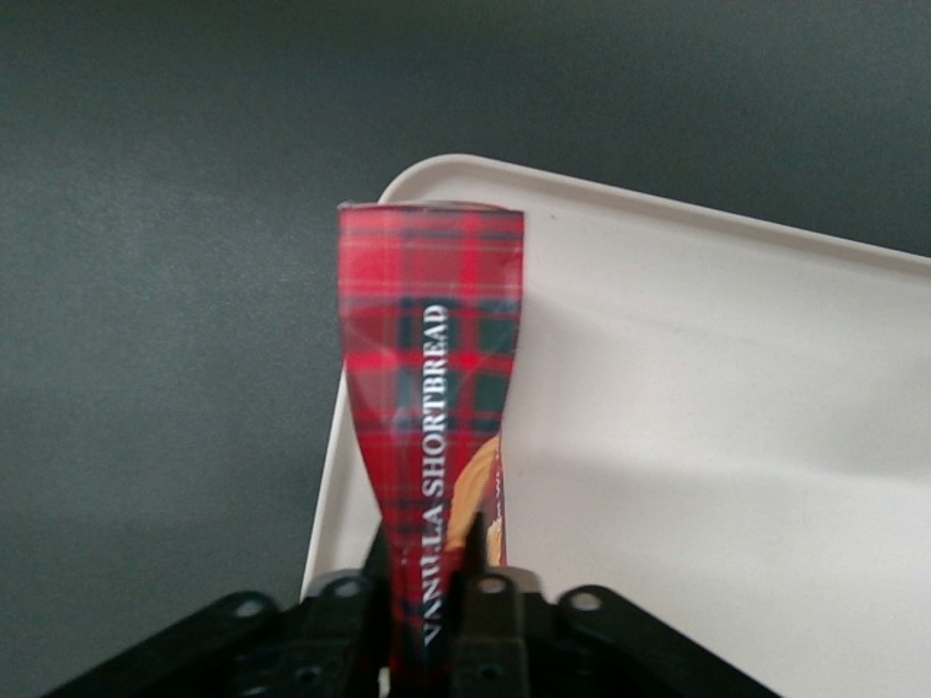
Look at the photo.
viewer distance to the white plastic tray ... 23.6 cm
